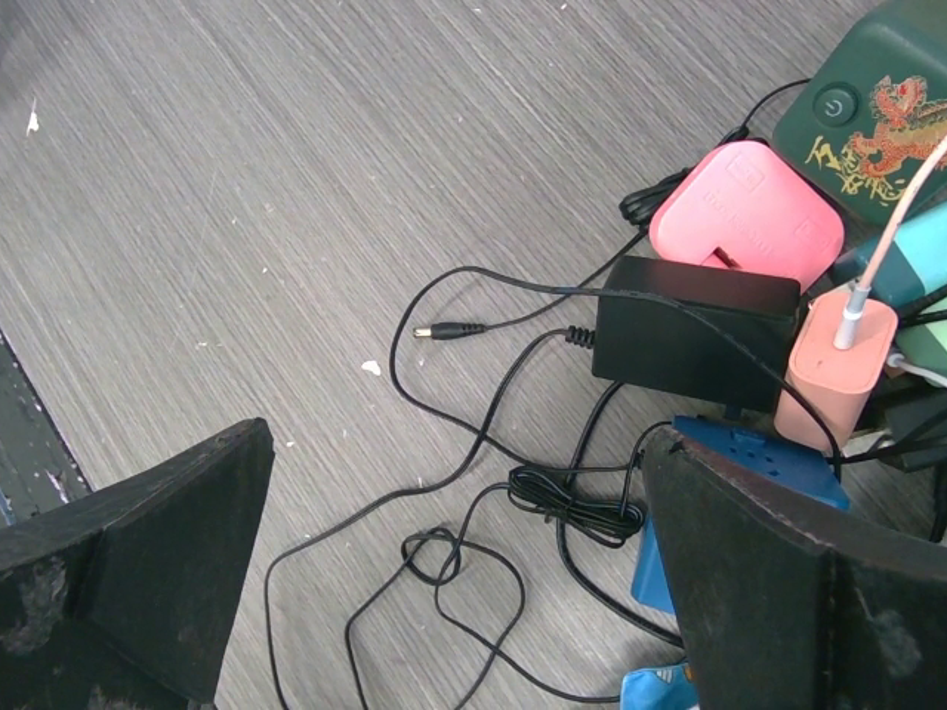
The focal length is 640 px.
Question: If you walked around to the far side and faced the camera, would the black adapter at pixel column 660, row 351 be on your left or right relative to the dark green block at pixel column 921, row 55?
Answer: right

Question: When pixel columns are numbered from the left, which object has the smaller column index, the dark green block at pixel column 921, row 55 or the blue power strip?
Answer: the blue power strip

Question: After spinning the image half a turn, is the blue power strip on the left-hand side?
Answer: yes

